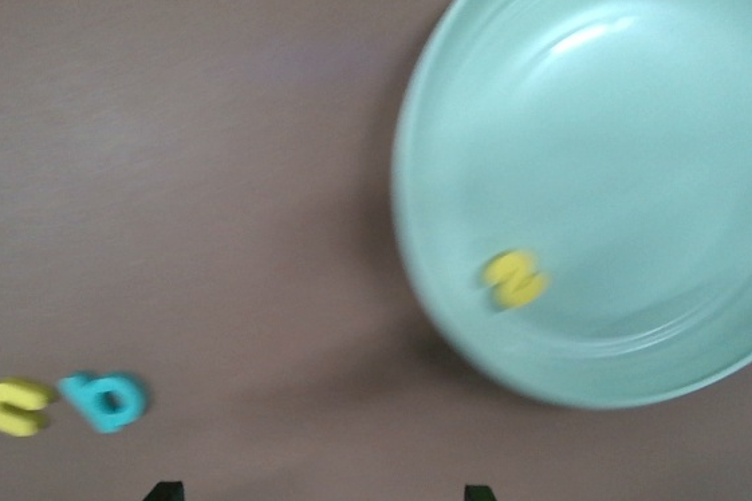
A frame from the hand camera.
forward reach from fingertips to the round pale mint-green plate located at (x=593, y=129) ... 6.6 cm.
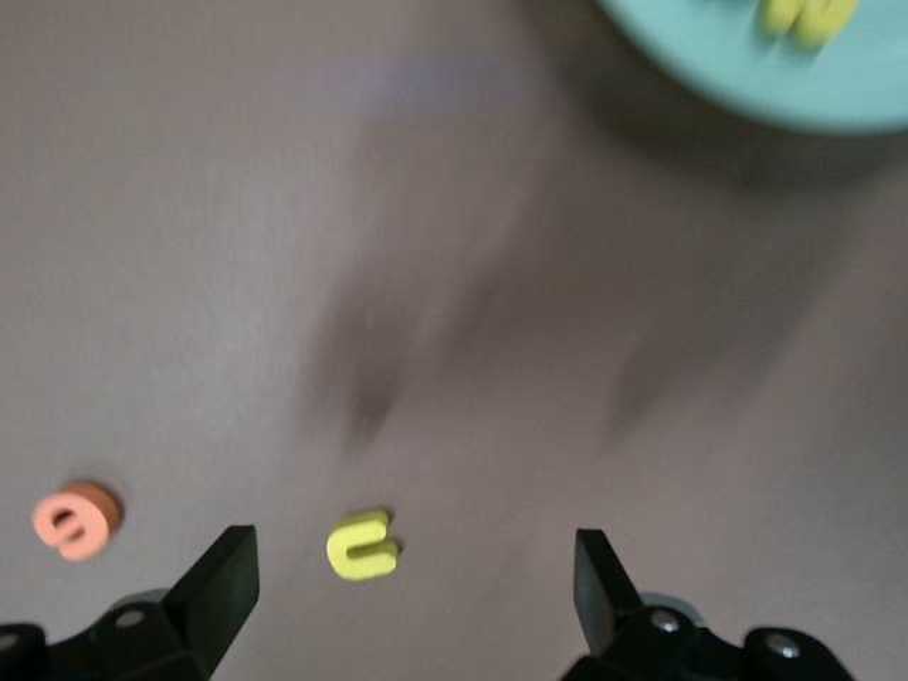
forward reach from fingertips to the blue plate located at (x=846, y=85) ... 1.2 cm.
